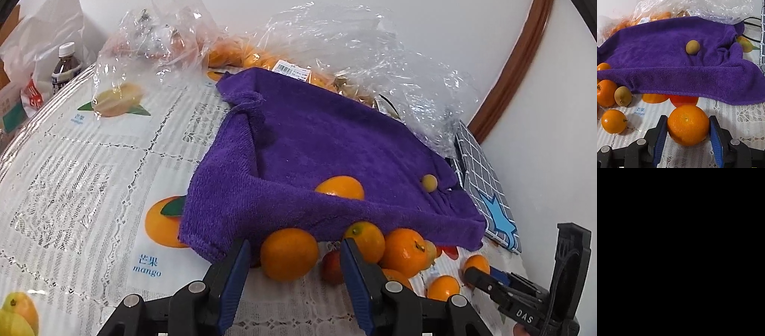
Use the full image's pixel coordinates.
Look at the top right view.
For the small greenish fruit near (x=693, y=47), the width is 2.7 centimetres.
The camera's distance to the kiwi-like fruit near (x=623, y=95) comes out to 15.0 centimetres.
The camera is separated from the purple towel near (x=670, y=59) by 21.1 centimetres.
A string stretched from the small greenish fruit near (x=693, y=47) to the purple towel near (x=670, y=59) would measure 4.6 centimetres.
